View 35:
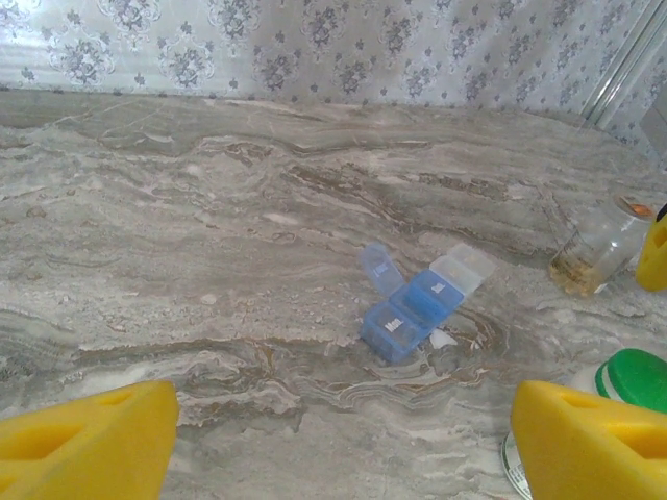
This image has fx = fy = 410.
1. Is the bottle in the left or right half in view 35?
Right
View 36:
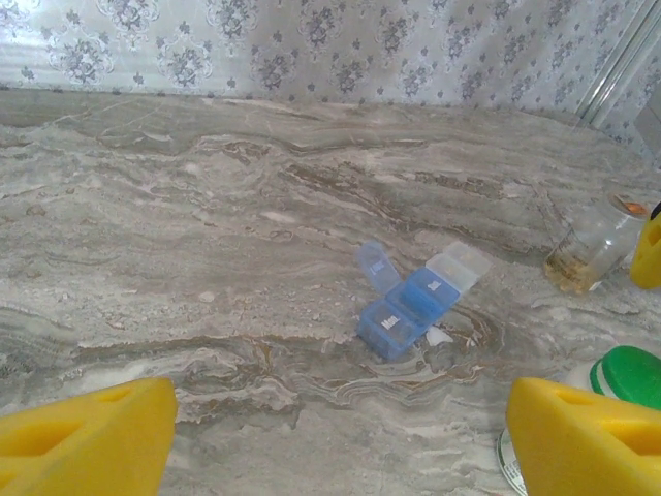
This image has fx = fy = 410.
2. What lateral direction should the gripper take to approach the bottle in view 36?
Right
